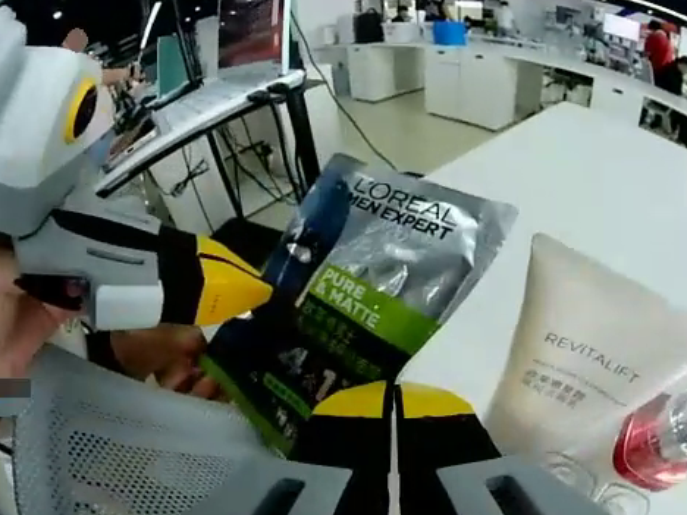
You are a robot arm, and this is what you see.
**How far from the camera would you say the Revitalift tube @ 590,357 is (millimetres)? Digits only.**
61

**What's the depth of pixel 460,322 in this frame (millimetres)? Digits only.**
259

**Which of pixel 197,424 and pixel 286,203 is the camera farther from?**
pixel 286,203

**How far into the scene is pixel 235,217, counting from the camera (millimetres)? Digits only.**
1686

**Could you estimate how far pixel 460,301 is from the camera (millimetres)? Digits only.**
123

**Along the viewing direction, how far away is pixel 193,24 (millimetres)? Digits only.**
3137

**Need depth of pixel 410,25 from the camera. Answer in millimetres. Digits only.**
2533

